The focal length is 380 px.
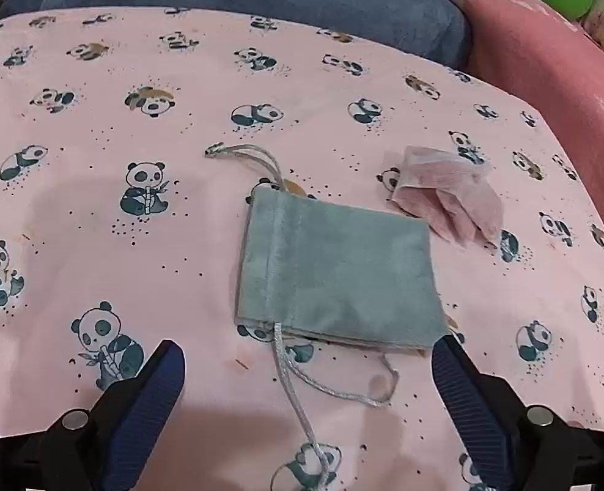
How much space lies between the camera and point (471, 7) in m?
0.537

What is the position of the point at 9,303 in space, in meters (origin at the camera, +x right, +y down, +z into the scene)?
(-0.132, 0.027, 0.131)

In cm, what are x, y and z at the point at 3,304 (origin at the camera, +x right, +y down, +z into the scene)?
(-13.5, 2.7, 13.0)

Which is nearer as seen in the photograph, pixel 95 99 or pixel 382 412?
pixel 382 412

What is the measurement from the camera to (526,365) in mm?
173

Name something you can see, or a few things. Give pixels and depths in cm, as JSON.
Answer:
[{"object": "pink panda-print sheet", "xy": [30, 219], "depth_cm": 15.4}, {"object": "crumpled pink paper wrapper", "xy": [445, 199], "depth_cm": 19.7}, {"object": "flat grey drawstring pouch", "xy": [335, 275], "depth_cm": 16.5}]

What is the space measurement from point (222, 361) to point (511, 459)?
0.369 ft

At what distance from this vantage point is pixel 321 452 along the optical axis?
13.2cm

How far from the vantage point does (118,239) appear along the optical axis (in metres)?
0.161

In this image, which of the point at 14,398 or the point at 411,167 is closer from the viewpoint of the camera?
the point at 14,398

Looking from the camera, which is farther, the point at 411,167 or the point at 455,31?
the point at 455,31

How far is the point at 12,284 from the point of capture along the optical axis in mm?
136

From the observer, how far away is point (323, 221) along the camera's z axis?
0.589 feet

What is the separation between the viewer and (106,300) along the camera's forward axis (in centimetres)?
14.4

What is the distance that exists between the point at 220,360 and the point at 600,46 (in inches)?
52.25

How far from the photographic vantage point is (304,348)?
0.508ft

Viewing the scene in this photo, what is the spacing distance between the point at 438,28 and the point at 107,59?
55.7 cm

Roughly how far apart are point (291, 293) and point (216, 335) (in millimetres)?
36
